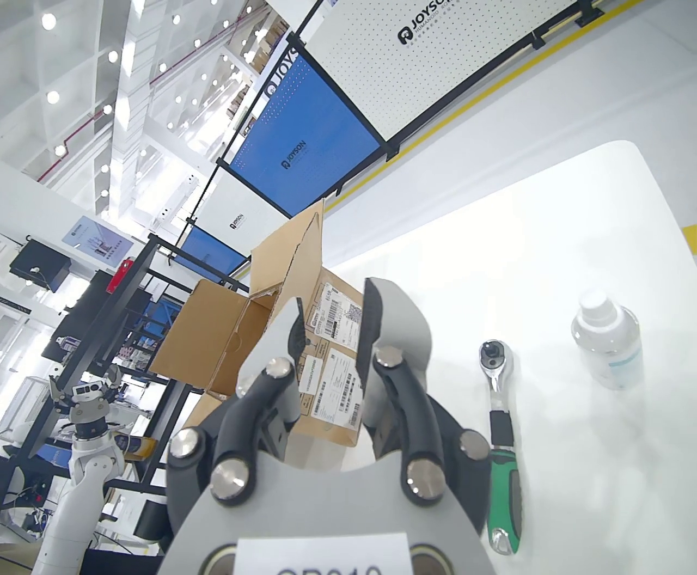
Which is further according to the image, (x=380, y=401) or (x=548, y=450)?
(x=548, y=450)

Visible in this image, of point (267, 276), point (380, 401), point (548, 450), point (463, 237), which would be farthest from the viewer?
point (267, 276)

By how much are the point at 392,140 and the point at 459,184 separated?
1.114m

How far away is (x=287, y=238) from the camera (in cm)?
50.2

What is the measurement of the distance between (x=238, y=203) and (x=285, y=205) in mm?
599

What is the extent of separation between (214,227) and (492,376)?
13.513ft

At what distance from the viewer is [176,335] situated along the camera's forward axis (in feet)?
1.739

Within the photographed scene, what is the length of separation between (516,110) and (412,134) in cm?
99.0

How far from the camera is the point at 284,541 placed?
0.047m

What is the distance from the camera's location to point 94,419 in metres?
0.541

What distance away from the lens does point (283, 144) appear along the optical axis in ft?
8.304

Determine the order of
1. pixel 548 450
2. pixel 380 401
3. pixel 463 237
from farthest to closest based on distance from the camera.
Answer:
pixel 463 237 → pixel 548 450 → pixel 380 401

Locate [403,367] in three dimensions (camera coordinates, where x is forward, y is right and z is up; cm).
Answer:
(8.3, 1.9, -2.5)

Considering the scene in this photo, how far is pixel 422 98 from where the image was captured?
198.8 cm

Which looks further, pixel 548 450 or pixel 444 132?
pixel 444 132

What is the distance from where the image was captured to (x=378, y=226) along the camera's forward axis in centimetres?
197.5

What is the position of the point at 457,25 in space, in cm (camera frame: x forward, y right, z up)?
(154.3, 74.4, 171.2)

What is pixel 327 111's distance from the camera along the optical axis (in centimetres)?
221.1

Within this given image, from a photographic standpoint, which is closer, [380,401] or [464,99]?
[380,401]

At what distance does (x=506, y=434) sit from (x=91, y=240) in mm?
4413

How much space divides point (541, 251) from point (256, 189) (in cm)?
324.0

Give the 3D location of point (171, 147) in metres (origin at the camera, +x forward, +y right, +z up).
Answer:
(4.456, -3.020, 2.491)

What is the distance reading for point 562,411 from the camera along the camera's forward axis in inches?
9.48
